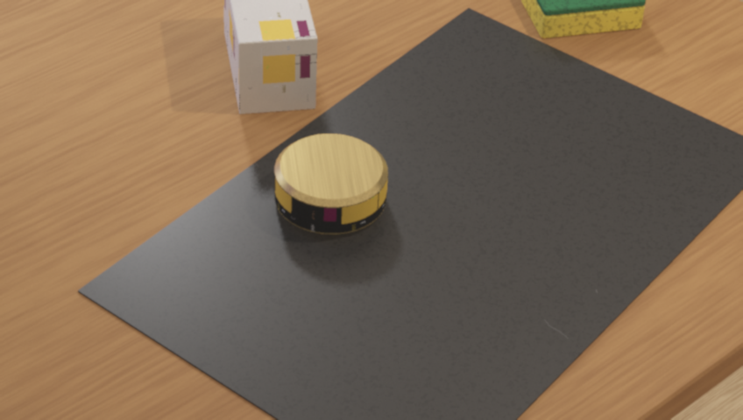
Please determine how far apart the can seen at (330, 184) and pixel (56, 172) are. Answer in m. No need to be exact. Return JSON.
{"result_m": 0.2}
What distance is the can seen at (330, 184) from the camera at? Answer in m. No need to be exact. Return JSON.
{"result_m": 1.2}
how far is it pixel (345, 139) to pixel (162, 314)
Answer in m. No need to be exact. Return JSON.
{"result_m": 0.2}
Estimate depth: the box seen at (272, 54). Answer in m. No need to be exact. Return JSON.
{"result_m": 1.3}
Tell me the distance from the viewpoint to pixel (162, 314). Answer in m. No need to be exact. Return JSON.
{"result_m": 1.2}
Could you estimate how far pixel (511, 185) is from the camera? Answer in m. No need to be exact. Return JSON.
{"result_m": 1.3}
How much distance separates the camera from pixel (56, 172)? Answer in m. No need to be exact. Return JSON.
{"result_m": 1.3}
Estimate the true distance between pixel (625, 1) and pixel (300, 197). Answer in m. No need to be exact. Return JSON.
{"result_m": 0.4}
